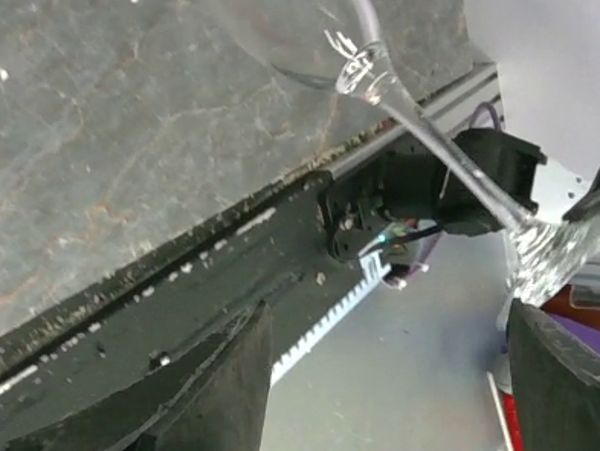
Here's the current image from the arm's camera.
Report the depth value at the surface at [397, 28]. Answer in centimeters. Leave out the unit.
65.4
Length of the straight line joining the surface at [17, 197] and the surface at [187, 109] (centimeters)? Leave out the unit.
12.8
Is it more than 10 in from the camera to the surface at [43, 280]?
Yep
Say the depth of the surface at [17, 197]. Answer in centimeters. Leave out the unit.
37.3
